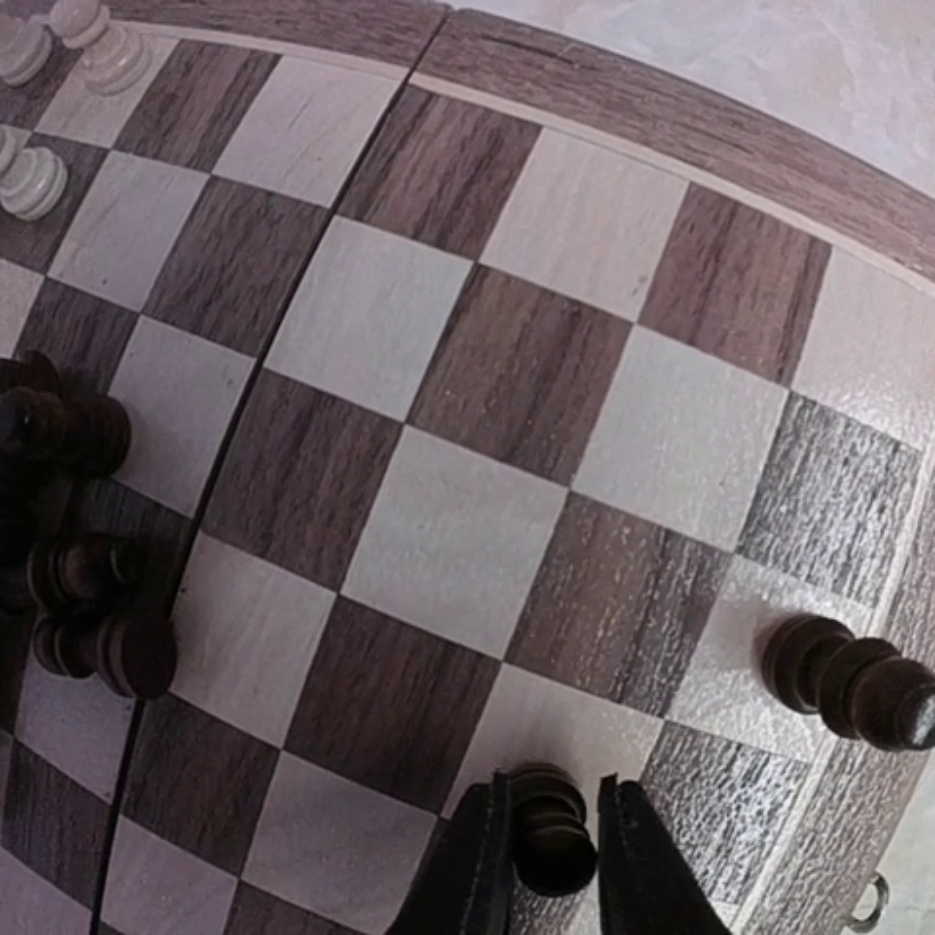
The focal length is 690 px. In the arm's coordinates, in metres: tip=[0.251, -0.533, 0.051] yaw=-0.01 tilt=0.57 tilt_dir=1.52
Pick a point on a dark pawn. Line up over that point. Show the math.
Dark pawn: pixel (875, 696)
Going straight down, the gripper lands at: (554, 809)
Gap right in the image ≈ 0.041 m
Gap up in the image ≈ 0.018 m
Image right, in the arm's axes = (cos(yaw), sin(yaw)) = (cos(-0.01), sin(-0.01)) = (1.000, -0.010)
Image up, in the arm's axes = (-sin(yaw), cos(yaw)) = (0.010, 1.000)
Move = gap right · image right + gap up · image up = 0.041 · (1.000, -0.010) + 0.018 · (0.010, 1.000) = (0.041, 0.018) m
Target = tip + move = (0.251, -0.533) + (0.041, 0.018) = (0.292, -0.515) m
Length of the move = √(0.041² + 0.018²) = 0.045 m
Lined up already (within 0.02 m)? 0.045 ≥ 0.02, so no
